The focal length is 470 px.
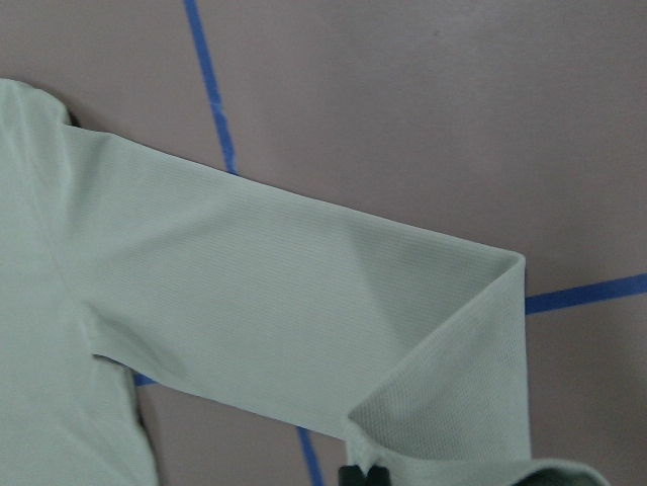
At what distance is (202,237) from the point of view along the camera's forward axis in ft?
1.13

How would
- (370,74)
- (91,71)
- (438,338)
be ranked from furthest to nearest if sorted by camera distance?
(91,71) > (370,74) > (438,338)

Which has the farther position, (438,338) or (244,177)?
(244,177)

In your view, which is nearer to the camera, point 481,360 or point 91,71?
point 481,360

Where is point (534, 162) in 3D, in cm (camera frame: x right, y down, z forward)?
(11.6, -4.4, 25.9)

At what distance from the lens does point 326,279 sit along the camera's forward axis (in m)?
0.31

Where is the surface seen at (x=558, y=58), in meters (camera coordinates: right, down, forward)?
(0.126, -0.099, 0.252)

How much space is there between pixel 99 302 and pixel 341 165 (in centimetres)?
23.3

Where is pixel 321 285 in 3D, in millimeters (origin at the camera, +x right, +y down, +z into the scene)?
(-2, 29, 311)

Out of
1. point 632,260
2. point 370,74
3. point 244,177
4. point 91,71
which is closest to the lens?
point 632,260

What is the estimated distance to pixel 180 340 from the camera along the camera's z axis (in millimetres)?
357

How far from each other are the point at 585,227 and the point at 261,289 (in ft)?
0.67

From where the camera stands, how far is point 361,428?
0.18 metres

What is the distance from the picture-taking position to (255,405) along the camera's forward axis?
336 millimetres

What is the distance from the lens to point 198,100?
13.27 inches

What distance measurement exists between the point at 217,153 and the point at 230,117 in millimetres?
27

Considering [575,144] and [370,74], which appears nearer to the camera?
[575,144]

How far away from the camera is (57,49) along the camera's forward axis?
38.3 centimetres

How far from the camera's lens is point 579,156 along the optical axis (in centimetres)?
25.1

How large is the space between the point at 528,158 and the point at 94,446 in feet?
1.31

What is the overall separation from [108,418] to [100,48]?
0.979ft

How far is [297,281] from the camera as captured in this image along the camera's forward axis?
31.8 centimetres

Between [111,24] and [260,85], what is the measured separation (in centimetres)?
14.3
